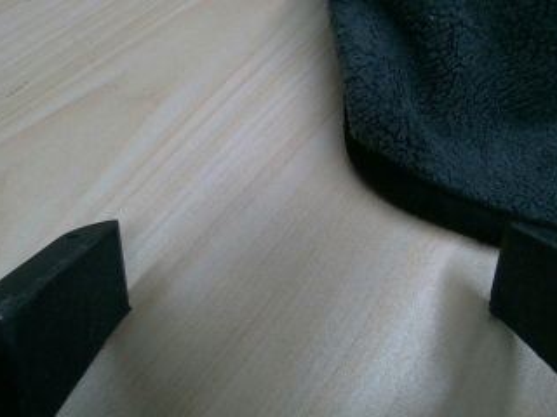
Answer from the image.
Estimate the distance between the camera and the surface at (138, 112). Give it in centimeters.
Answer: around 12.6 cm
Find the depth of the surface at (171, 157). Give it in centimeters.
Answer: around 11.8 cm
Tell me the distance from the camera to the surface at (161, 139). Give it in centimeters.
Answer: around 12.1 cm
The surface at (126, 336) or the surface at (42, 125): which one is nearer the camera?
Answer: the surface at (126, 336)
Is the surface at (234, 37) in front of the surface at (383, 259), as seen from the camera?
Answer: no
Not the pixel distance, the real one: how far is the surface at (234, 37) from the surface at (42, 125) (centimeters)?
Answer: around 7.4 cm
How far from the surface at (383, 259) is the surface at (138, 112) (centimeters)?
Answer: around 9.2 cm
